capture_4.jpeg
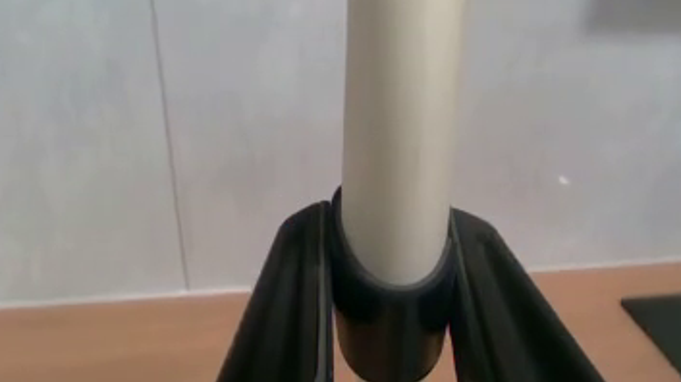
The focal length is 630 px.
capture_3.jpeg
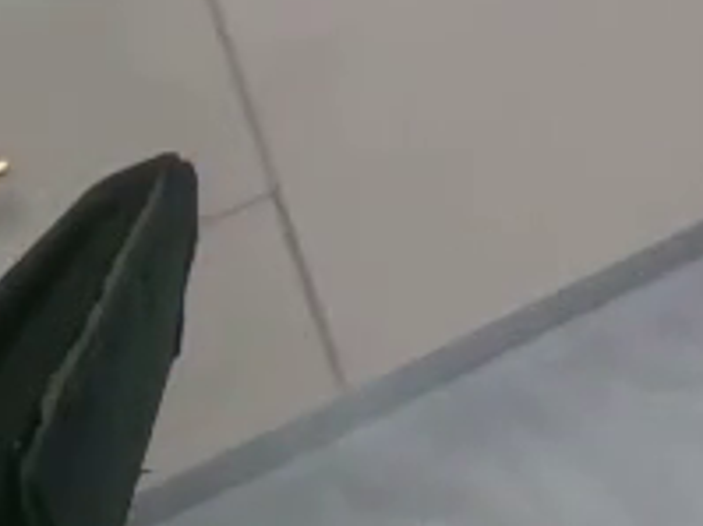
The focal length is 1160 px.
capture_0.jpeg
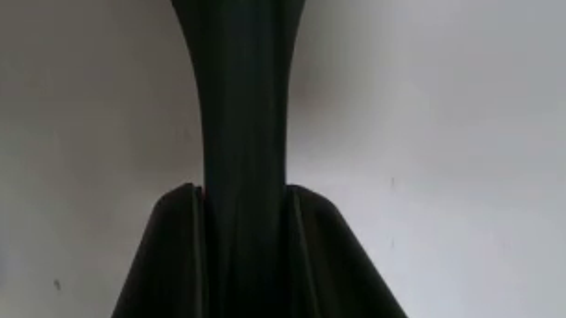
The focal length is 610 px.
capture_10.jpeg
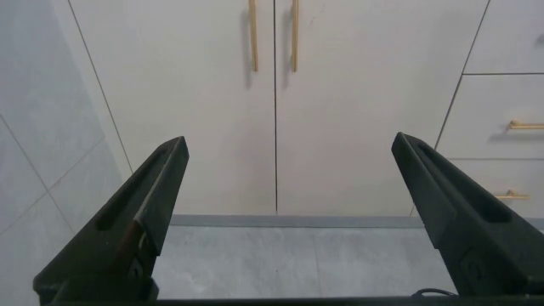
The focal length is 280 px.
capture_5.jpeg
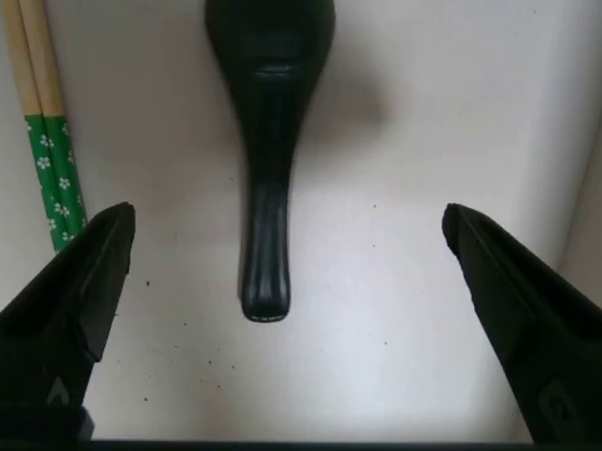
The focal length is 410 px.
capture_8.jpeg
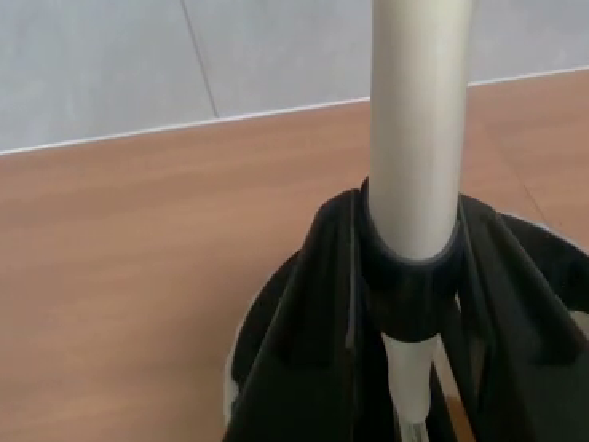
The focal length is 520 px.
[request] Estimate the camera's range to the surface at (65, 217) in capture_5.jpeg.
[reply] 6.9 inches.
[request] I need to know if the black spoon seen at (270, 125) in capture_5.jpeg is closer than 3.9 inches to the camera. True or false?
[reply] False.
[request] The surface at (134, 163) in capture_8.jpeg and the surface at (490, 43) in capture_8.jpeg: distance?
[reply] 17.6 inches.
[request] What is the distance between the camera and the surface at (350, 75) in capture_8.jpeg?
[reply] 25.1 inches.
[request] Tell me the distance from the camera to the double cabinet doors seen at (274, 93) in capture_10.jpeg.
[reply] 25.3 inches.
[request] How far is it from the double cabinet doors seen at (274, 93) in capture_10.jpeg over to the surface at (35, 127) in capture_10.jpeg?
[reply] 18.9 inches.
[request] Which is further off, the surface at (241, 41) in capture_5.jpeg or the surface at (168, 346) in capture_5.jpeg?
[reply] The surface at (168, 346) in capture_5.jpeg.
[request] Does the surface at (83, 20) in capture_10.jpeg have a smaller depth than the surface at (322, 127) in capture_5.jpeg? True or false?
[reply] False.
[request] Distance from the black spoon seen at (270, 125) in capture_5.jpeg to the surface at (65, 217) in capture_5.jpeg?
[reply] 4.0 inches.
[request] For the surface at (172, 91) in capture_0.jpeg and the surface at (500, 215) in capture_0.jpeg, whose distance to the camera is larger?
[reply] The surface at (500, 215) in capture_0.jpeg.
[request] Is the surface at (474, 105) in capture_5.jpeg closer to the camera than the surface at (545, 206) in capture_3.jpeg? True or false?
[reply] True.
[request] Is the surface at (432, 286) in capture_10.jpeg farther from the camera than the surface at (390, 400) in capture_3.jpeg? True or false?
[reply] False.
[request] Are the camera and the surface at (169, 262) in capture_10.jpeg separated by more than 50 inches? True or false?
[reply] False.
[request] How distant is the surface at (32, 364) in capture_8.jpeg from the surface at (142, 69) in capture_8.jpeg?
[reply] 13.7 inches.
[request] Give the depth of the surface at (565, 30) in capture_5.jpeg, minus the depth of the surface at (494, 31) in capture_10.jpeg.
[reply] -14.1 inches.
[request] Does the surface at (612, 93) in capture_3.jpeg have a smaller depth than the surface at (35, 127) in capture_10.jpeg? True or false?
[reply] False.
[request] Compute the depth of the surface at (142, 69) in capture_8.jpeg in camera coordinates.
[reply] 24.5 inches.
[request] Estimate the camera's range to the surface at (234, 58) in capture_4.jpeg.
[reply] 24.9 inches.
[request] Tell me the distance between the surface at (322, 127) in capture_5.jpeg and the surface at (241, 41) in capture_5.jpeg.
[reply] 2.1 inches.
